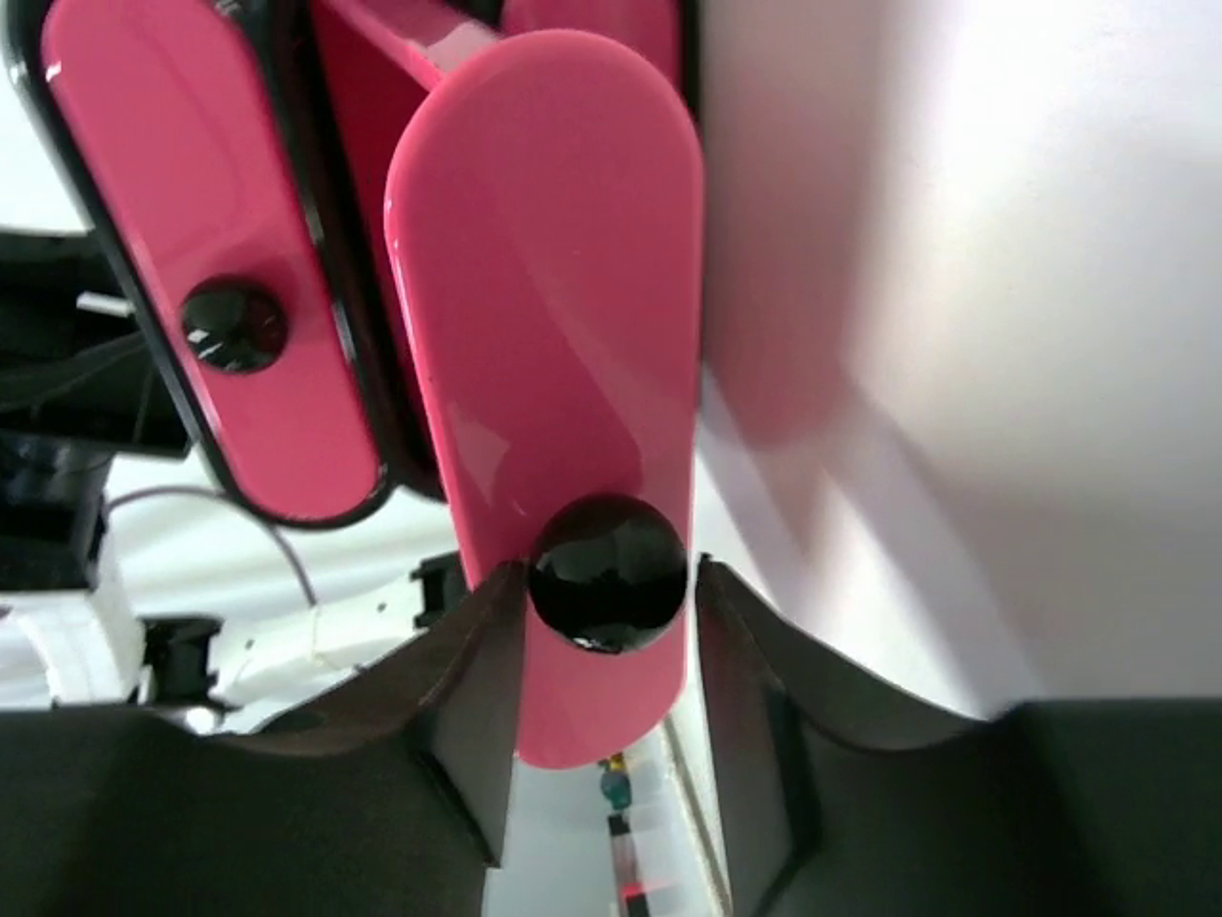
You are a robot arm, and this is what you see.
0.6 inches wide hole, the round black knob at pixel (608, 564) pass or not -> no
